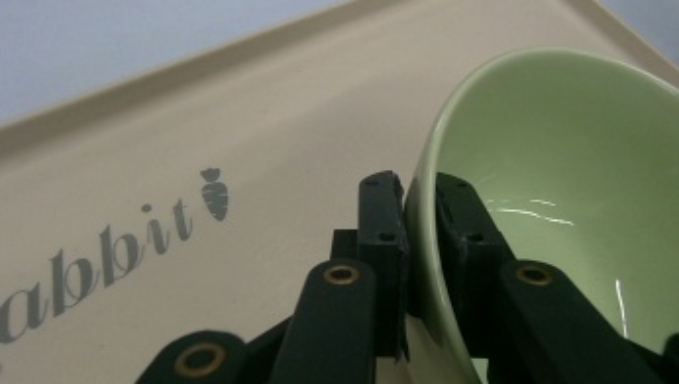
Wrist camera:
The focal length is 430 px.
**Question:** pixel (450, 308) vs pixel (458, 20), which is further away
**Answer:** pixel (458, 20)

**Question:** distance from camera to pixel (409, 236)? Measure in mm.
**Answer:** 85 millimetres

**Question:** In the actual world, pixel (428, 6) is how far from pixel (236, 81)? Measure in mm.
**Answer:** 118 millimetres

**Question:** camera distance: pixel (678, 177) less than pixel (428, 6)?
**Answer:** yes

**Question:** For this photo, is pixel (464, 189) or pixel (236, 81) closer to the camera?
**Answer:** pixel (464, 189)

**Question:** Can you estimate how far pixel (450, 308) is from pixel (464, 189)? Measure in mm.
**Answer:** 28 millimetres

